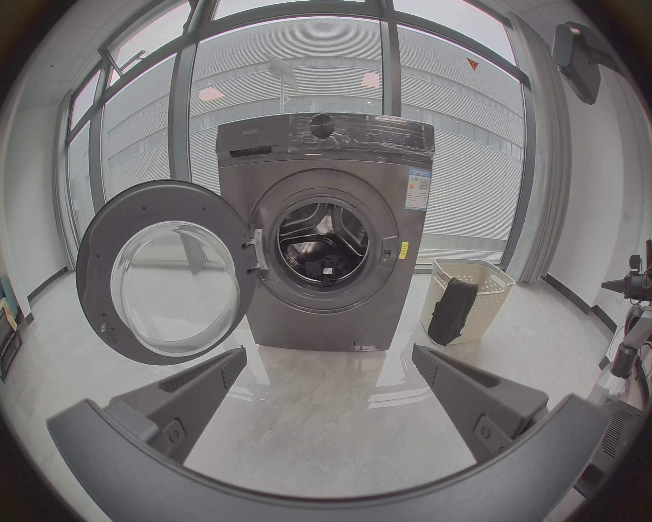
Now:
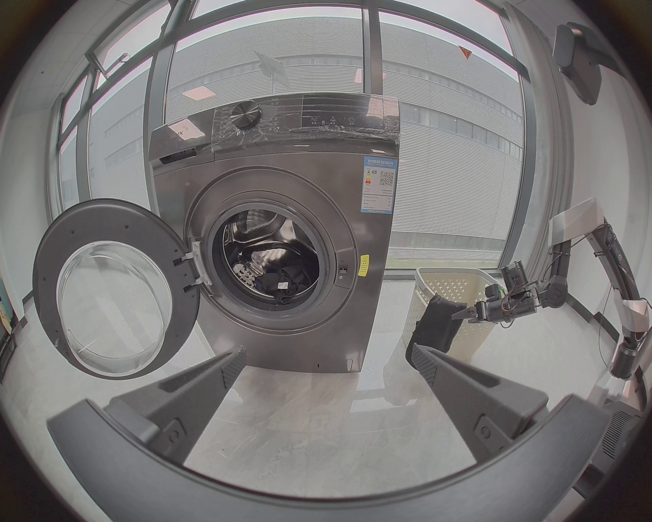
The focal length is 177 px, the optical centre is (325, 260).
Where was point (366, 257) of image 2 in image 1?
[406, 243]
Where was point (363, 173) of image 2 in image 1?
[408, 180]
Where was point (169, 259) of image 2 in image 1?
[238, 242]
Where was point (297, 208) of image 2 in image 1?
[356, 203]
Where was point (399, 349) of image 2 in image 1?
[418, 331]
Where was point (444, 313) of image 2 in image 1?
[460, 294]
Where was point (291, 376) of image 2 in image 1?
[327, 356]
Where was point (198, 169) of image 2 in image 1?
[271, 165]
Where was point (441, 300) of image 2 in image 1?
[457, 282]
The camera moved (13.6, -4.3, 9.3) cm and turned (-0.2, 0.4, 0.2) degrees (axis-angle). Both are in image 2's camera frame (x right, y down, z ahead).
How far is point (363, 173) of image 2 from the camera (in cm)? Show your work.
In image 1: (408, 180)
Lens distortion: too large to triangulate
Depth ~ 31.1 cm
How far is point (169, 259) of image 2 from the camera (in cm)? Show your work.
In image 1: (238, 242)
Lens distortion: too large to triangulate
Depth ~ 32.7 cm
